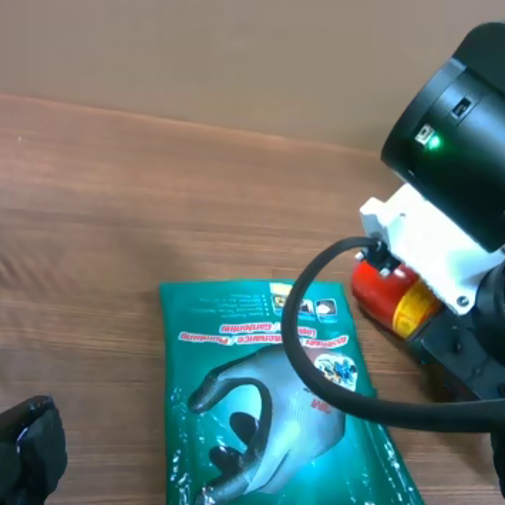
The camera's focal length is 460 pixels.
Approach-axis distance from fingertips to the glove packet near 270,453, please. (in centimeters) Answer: Approximately 10.0cm
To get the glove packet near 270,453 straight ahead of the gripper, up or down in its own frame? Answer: Down
